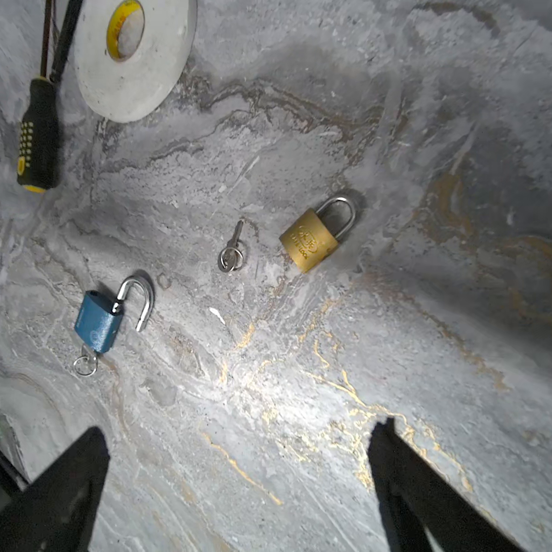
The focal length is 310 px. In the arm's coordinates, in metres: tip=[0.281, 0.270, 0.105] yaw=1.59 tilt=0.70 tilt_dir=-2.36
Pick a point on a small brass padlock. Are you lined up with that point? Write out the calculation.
Small brass padlock: at (310, 242)
Where the gripper would land if it went straight down: (317, 365)
Offset right in the picture: about 0.000 m
Offset up in the picture: about 0.065 m
Picture right, in the arm's axes = (cos(yaw), sin(yaw)) = (cos(1.59), sin(1.59)) = (-0.019, 1.000)
Picture up, in the arm's axes = (-sin(yaw), cos(yaw)) = (-1.000, -0.019)
Move = offset right * picture right + offset up * picture up = 0.000 * (-0.019, 1.000) + 0.065 * (-1.000, -0.019) = (-0.065, -0.001) m
New position = tip + move = (0.281, 0.270) + (-0.065, -0.001) = (0.216, 0.269) m
Distance to move = sqrt((-0.065)^2 + (-0.001)^2) = 0.065 m
Lined up (within 0.02 m)? 0.065 >= 0.02, so no
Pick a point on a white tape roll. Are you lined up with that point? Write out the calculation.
White tape roll: at (126, 87)
Where the gripper would land if it went straight down: (317, 365)
Offset right in the picture: about -0.138 m
Offset up in the picture: about 0.181 m
Picture right, in the arm's axes = (cos(yaw), sin(yaw)) = (cos(1.59), sin(1.59)) = (-0.019, 1.000)
Picture up, in the arm's axes = (-sin(yaw), cos(yaw)) = (-1.000, -0.019)
Move = offset right * picture right + offset up * picture up = -0.138 * (-0.019, 1.000) + 0.181 * (-1.000, -0.019) = (-0.178, -0.141) m
New position = tip + move = (0.281, 0.270) + (-0.178, -0.141) = (0.103, 0.129) m
Distance to move = sqrt((-0.178)^2 + (-0.141)^2) = 0.227 m
Lined up (within 0.02 m)? 0.227 >= 0.02, so no
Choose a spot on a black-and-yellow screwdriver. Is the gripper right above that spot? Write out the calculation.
Black-and-yellow screwdriver: at (40, 127)
Where the gripper would land if it went straight down: (317, 365)
Offset right in the picture: about -0.237 m
Offset up in the picture: about 0.170 m
Picture right, in the arm's axes = (cos(yaw), sin(yaw)) = (cos(1.59), sin(1.59)) = (-0.019, 1.000)
Picture up, in the arm's axes = (-sin(yaw), cos(yaw)) = (-1.000, -0.019)
Move = offset right * picture right + offset up * picture up = -0.237 * (-0.019, 1.000) + 0.170 * (-1.000, -0.019) = (-0.165, -0.240) m
New position = tip + move = (0.281, 0.270) + (-0.165, -0.240) = (0.116, 0.030) m
Distance to move = sqrt((-0.165)^2 + (-0.240)^2) = 0.291 m
Lined up (within 0.02 m)? 0.291 >= 0.02, so no
